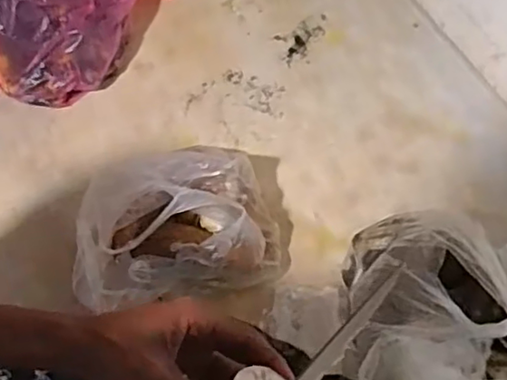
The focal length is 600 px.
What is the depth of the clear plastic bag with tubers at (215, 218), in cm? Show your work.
Edges: (75, 236), (290, 236)
Actual span ≈ 25.8 cm
Span in the image = 290 - 75 = 215 px
Distance = focal length · actual span / span in the image = 600 · 25.8 / 215 = 72.0 cm
